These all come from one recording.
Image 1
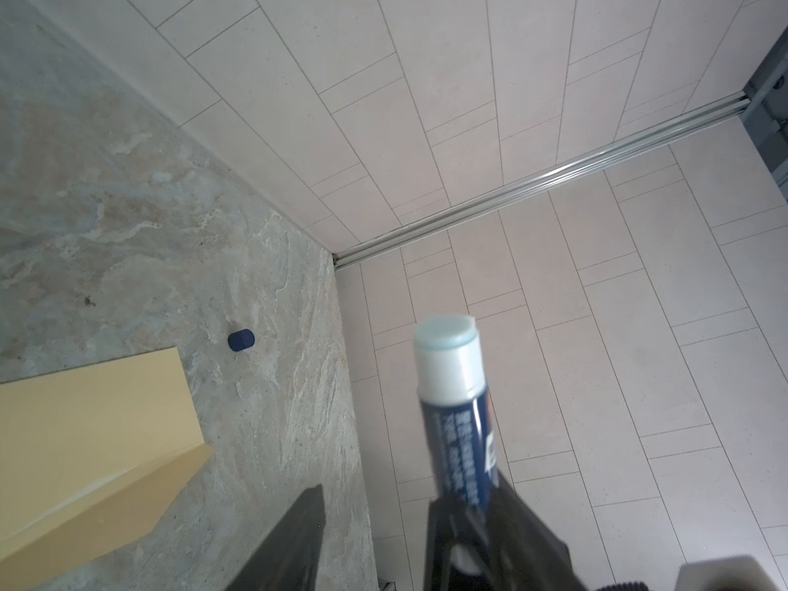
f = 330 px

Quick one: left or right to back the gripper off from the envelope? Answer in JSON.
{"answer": "right"}

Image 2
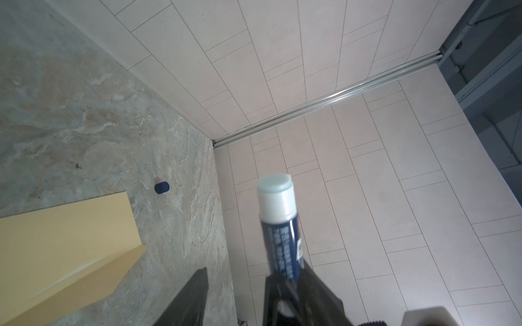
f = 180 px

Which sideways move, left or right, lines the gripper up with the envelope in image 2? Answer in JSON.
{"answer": "left"}

